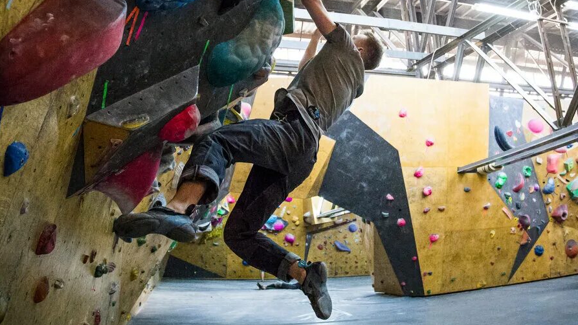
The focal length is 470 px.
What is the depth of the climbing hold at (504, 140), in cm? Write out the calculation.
Endpoints: (494, 126), (508, 150)
Physical size ~ 28.4 cm
Apparent size = sqrt((508 - 494)**2 + (150 - 126)**2) = 28 px
Distance from the camera = focal length * physical size / apparent size = 470 * 28.4 / 28 = 476.7 cm
